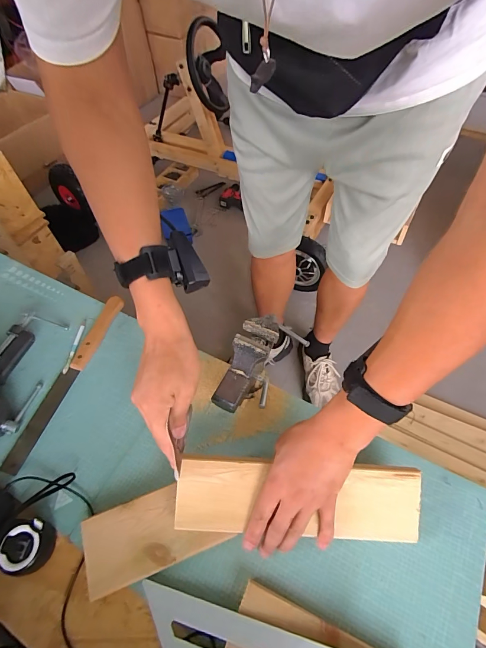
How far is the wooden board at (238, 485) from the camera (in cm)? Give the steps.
Edges: (175, 492), (420, 505)
Actual size across the view ≈ 28.5 cm
Size in pixels = √((420 - 175)² + (505 - 492)²) = 245 px
Focal length ≈ 330 px
Depth = focal length × actual size / size in pixels = 330 × 28.5 / 245 = 38.4 cm
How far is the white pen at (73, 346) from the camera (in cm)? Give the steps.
Edges: (84, 320), (64, 374)
Actual size across the view ≈ 9.7 cm
Size in pixels = √((84 - 64)² + (374 - 320)²) = 58 px
Depth = focal length × actual size / size in pixels = 330 × 9.7 / 58 = 55.2 cm
